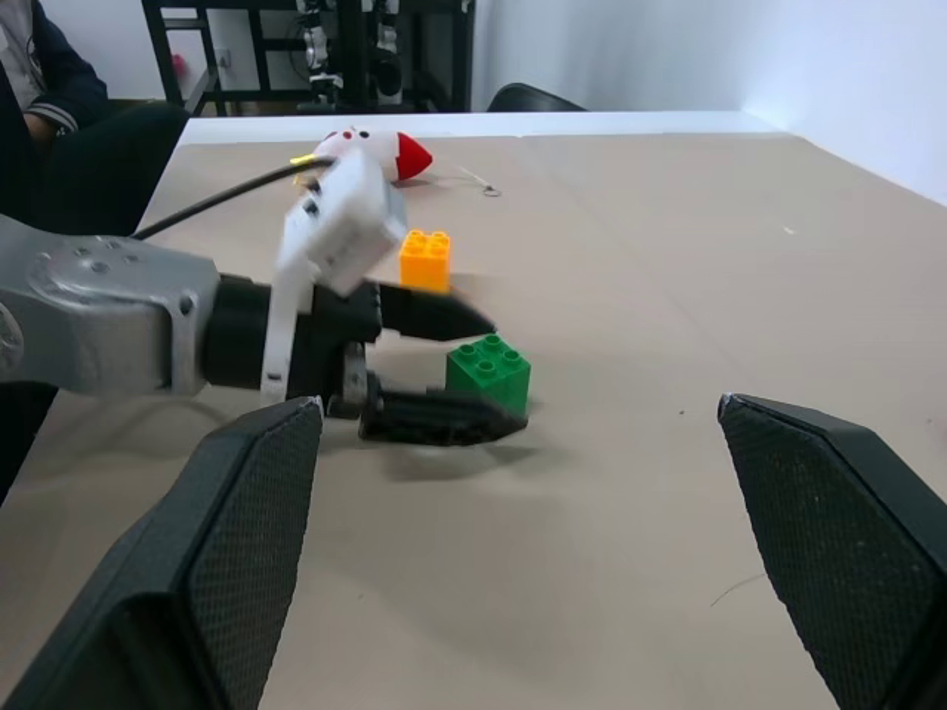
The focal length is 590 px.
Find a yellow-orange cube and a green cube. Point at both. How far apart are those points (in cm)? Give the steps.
Yellow-orange cube: at (425, 258), depth ≈ 36.2 cm
Green cube: at (491, 370), depth ≈ 27.1 cm
Offset in the image plane ≈ 7.6 cm
Depth offset = 36.2 - 27.1 = 9.1 cm
Total distance = √(offset in the image plane² + depth offset²) = √(7.6² + 9.1²) = 11.9 cm
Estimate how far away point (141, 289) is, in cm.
21.3
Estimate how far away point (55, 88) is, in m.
1.097
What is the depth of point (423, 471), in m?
0.269
